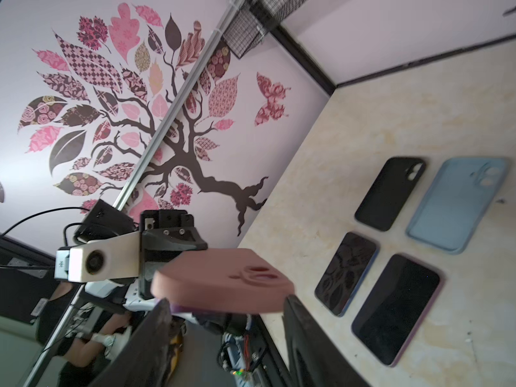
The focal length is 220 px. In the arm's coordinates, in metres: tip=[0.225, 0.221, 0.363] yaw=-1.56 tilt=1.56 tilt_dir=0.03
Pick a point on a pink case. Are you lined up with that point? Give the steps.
Pink case: pixel (217, 280)
Where the gripper would land if it went straight down: (232, 312)
Error right in the image: about -0.003 m
Error up in the image: about 0.015 m
Image right, in the arm's axes = (cos(yaw), sin(yaw)) = (cos(-1.56), sin(-1.56)) = (0.011, -1.000)
Image up, in the arm's axes = (-sin(yaw), cos(yaw)) = (1.000, 0.011)
Move = error right * image right + error up * image up = -0.003 * (0.011, -1.000) + 0.015 * (1.000, 0.011) = (0.015, 0.003) m
Goal = tip + move = (0.225, 0.221) + (0.015, 0.003) = (0.240, 0.224) m
Distance to move = sqrt(0.015^2 + 0.003^2) = 0.015 m
Lined up (within 0.02 m)? 0.015 < 0.02, so yes
